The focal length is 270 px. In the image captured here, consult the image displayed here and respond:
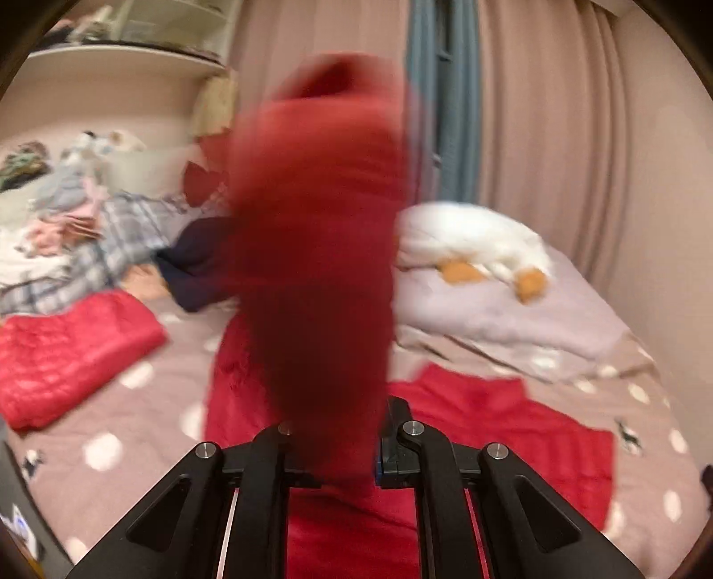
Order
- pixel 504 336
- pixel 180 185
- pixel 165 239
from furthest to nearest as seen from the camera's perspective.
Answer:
pixel 180 185 → pixel 165 239 → pixel 504 336

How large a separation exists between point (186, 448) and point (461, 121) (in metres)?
1.436

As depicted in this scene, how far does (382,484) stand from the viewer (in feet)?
0.221

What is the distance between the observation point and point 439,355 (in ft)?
1.629

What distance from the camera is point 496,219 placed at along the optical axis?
70.9 cm

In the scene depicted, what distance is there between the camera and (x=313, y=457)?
0.219 feet

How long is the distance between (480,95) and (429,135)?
34.1 cm

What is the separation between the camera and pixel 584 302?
2.093 feet

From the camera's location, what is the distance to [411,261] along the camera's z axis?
718mm

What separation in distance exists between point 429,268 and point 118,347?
73.9 centimetres

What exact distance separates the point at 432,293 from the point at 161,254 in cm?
69.6

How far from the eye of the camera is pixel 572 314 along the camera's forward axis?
0.576m

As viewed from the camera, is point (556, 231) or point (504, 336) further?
point (556, 231)

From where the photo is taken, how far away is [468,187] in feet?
3.647

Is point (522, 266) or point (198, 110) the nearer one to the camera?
point (522, 266)

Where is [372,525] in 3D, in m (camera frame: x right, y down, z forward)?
(0.017, 0.211, 0.207)

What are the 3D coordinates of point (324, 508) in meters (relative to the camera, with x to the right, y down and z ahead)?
(-0.030, 0.199, 0.221)

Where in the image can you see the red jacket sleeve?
[316,249]
